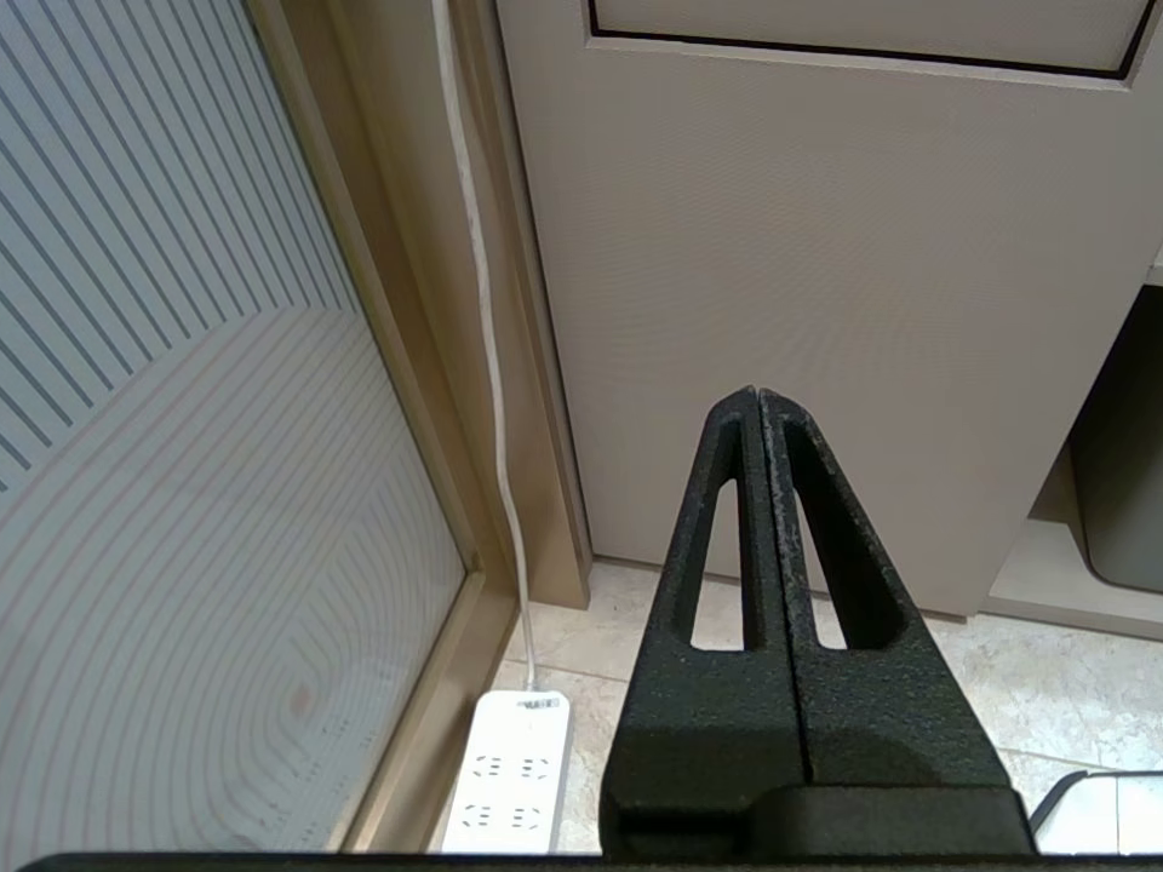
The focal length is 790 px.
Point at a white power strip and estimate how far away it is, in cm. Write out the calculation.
Pixel: (503, 821)
Endpoints: (462, 767), (563, 780)
Size in pixels = √((563 − 462)² + (780 − 767)²) = 102 px
Real size ≈ 9.7 cm
Depth = focal length × real size / size in pixels = 790 × 9.7 / 102 = 75.1 cm
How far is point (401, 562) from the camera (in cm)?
66.5
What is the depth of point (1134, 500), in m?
0.740
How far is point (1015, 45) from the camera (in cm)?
42.6
